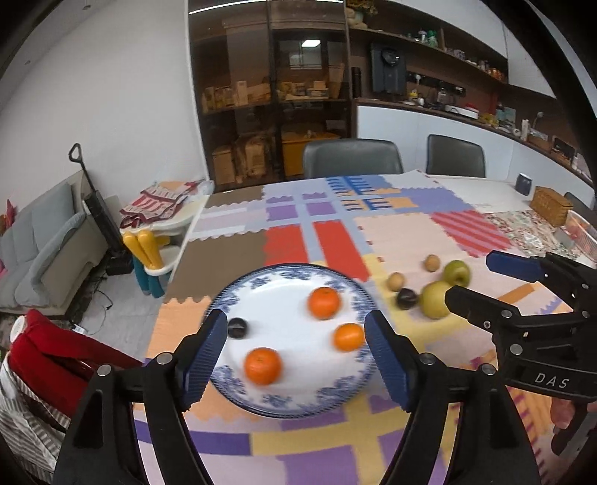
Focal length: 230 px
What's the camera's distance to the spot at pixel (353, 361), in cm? 21.9
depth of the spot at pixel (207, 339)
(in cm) 9.1
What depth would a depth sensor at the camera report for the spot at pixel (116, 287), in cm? 136.5
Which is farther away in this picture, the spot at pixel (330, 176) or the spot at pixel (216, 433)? spot at pixel (330, 176)
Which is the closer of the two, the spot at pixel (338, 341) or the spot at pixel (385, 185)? spot at pixel (338, 341)
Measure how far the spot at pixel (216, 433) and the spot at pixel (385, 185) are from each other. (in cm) 67.9
